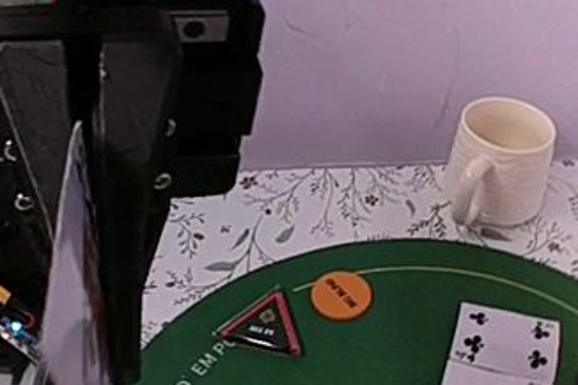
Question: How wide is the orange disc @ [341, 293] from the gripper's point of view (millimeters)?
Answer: 49

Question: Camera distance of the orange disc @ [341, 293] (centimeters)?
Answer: 47.4

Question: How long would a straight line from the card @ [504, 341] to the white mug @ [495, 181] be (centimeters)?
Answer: 14.7

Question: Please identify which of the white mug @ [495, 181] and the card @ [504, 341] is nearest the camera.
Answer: card

